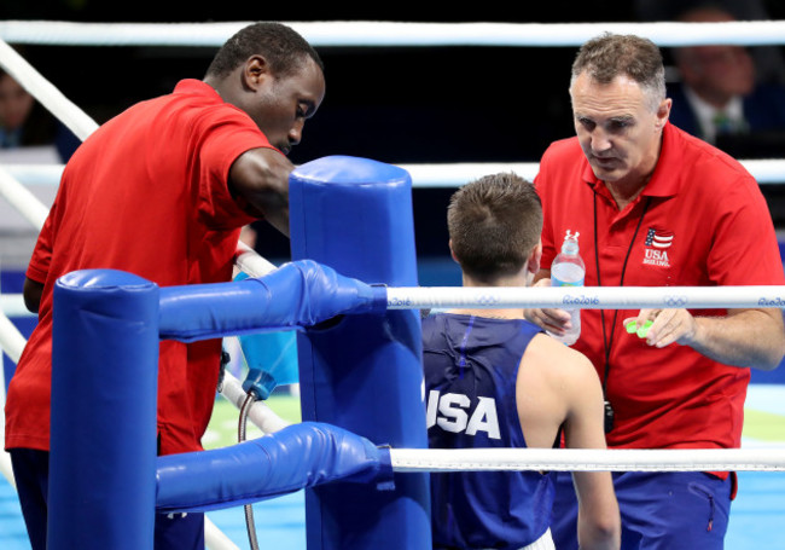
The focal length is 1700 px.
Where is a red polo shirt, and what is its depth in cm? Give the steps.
Pixel: (147, 236)
Opposite edges: (46, 446), (195, 80)
Apparent size = √((195 − 46)² + (446 − 80)²) = 395 px
Real size ≈ 70.9 cm
Depth = focal length × real size / apparent size = 1700 × 70.9 / 395 = 305.1 cm
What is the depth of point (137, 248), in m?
3.021
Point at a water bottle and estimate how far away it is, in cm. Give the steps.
Pixel: (569, 277)
Opposite edges: (568, 230), (570, 345)
Apparent size = √((570 − 568)² + (345 − 230)²) = 115 px
Real size ≈ 24.3 cm
Depth = focal length × real size / apparent size = 1700 × 24.3 / 115 = 359.2 cm
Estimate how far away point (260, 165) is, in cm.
290.2
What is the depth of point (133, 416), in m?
2.378
